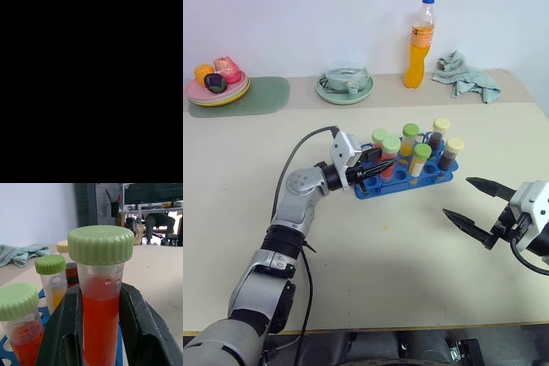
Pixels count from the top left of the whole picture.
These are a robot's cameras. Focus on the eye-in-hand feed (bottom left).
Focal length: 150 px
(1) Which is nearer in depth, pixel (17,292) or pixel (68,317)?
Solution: Closer: pixel (68,317)
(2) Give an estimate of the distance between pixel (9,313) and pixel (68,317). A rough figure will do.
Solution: That's roughly 6 cm.
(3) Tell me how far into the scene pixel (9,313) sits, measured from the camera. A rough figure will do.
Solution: Depth: 10 cm.
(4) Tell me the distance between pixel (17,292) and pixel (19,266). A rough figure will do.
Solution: Straight line: 43 cm.
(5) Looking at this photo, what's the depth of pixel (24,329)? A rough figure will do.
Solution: That's 11 cm.
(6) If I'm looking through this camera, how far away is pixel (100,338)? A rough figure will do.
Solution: Its depth is about 9 cm.
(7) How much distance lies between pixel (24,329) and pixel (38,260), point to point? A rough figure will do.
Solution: I'd say 8 cm.
